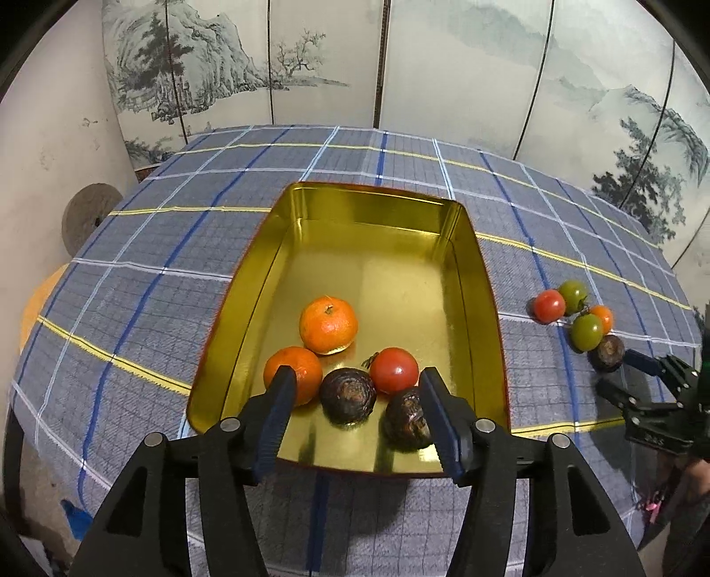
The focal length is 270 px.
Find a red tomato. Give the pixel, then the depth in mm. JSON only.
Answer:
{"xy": [394, 370], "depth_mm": 162}

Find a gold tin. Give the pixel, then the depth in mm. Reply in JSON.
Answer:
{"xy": [483, 284], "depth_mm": 187}

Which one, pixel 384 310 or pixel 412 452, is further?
pixel 384 310

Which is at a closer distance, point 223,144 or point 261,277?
point 261,277

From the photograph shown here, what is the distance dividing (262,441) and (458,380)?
156mm

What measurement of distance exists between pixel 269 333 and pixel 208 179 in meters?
0.31

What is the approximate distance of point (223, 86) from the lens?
788mm

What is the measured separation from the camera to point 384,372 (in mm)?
164

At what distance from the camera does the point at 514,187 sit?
1.285ft

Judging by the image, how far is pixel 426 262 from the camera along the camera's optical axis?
0.840 ft

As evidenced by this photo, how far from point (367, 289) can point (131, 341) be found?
22.4cm

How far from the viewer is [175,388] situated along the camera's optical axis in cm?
16.7

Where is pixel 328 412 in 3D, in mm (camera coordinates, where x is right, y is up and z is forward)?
(-17, -68, 155)

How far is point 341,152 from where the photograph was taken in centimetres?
40.8

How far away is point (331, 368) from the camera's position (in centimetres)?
18.7

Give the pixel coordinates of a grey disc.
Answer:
(89, 218)

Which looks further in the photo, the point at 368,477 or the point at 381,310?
the point at 381,310

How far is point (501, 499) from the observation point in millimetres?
44

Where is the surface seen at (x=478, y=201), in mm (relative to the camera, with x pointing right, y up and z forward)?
(174, 140, 341)

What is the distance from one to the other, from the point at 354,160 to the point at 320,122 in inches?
25.19
